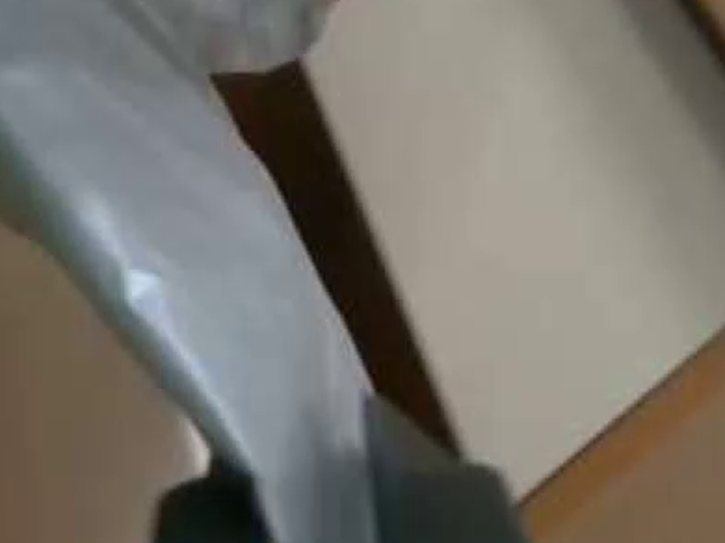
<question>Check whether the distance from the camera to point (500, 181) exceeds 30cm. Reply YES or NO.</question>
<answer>YES.</answer>
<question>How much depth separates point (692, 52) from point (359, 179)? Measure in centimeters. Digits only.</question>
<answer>9.7</answer>
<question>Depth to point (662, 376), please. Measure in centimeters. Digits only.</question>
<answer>36.1</answer>
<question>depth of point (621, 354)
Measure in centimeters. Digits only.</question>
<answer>37.2</answer>
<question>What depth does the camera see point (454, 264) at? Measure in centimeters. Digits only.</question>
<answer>42.7</answer>
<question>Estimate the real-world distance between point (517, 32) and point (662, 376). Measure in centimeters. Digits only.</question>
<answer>13.7</answer>
